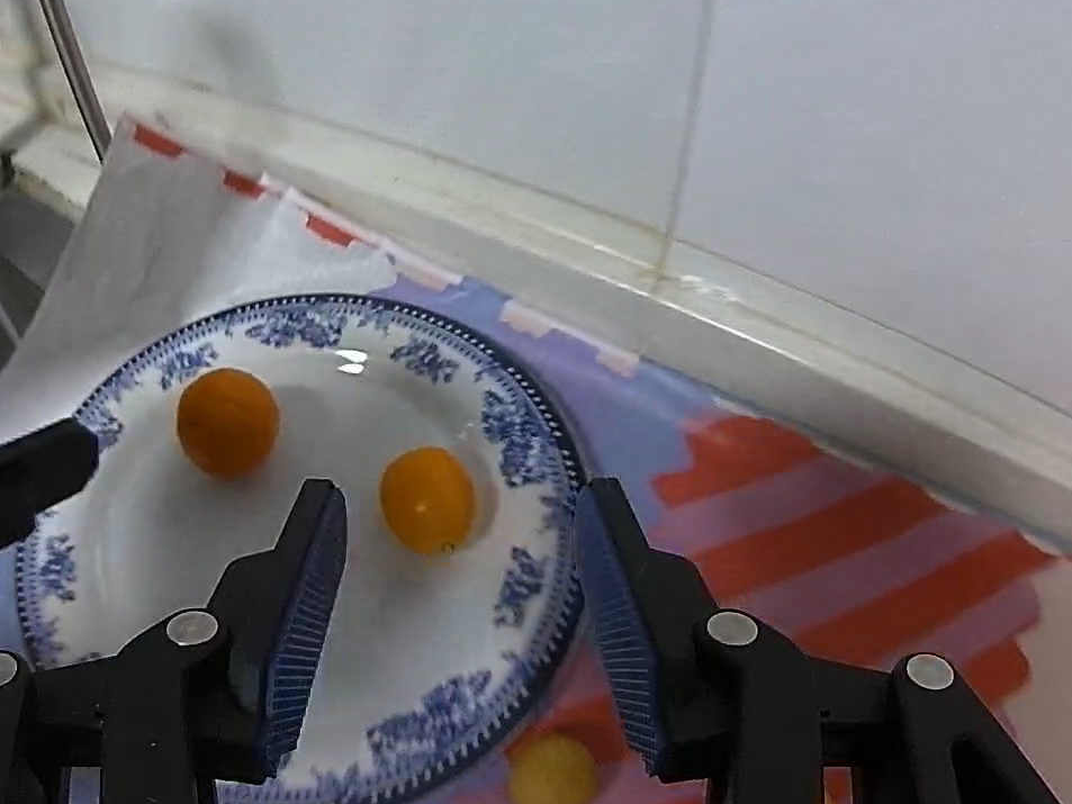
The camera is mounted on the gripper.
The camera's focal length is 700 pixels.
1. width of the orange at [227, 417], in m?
0.039
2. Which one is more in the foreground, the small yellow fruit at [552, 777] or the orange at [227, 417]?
small yellow fruit
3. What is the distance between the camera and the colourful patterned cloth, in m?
0.219
